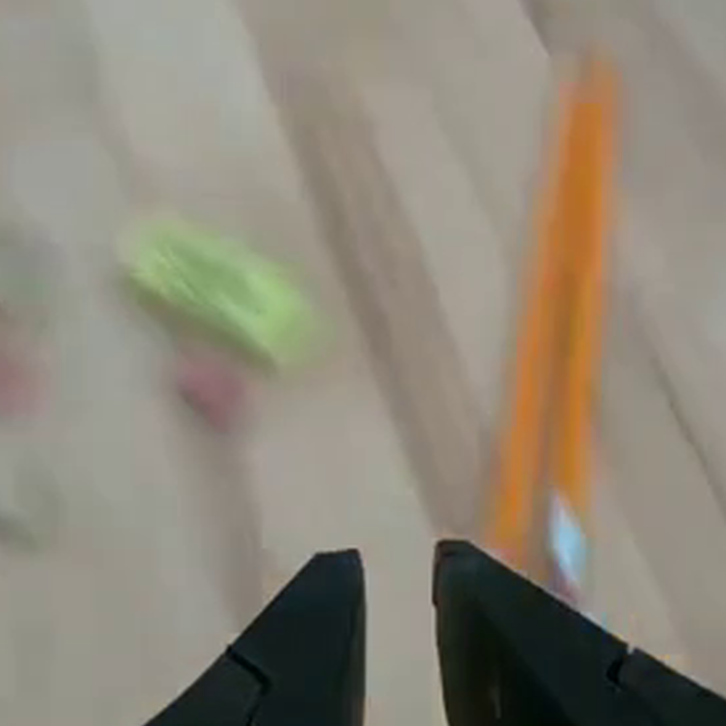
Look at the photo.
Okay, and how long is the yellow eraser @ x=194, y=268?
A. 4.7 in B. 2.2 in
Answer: B.
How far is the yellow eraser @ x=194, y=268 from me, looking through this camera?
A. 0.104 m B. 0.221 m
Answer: B.
